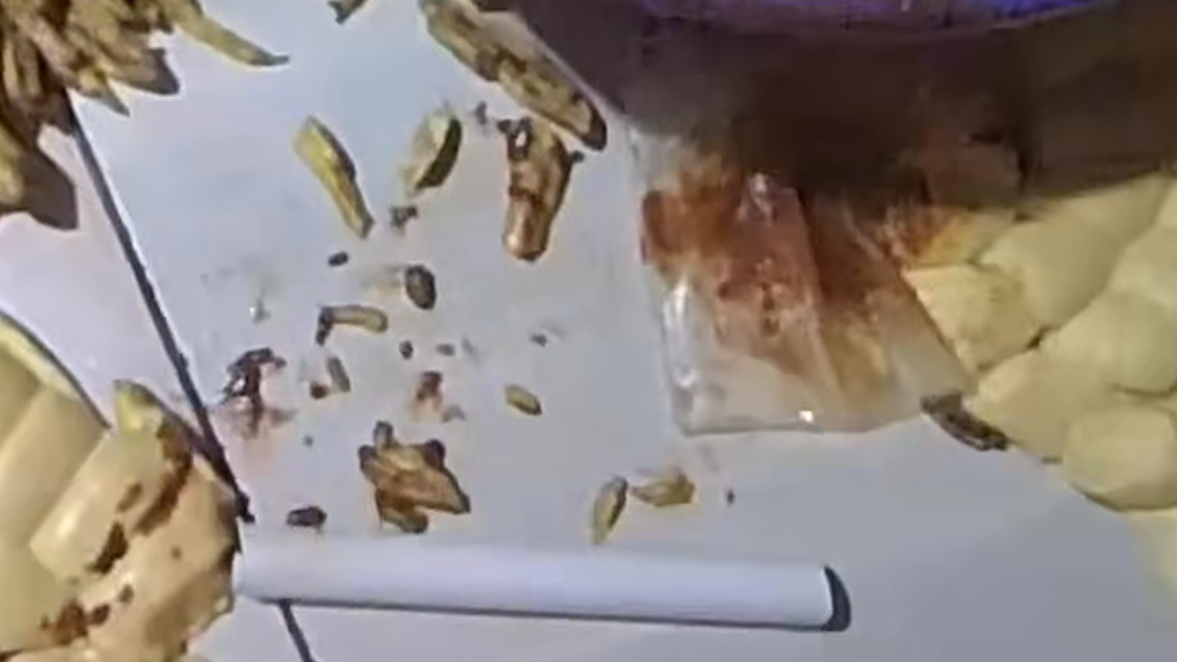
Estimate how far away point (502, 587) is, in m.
0.507
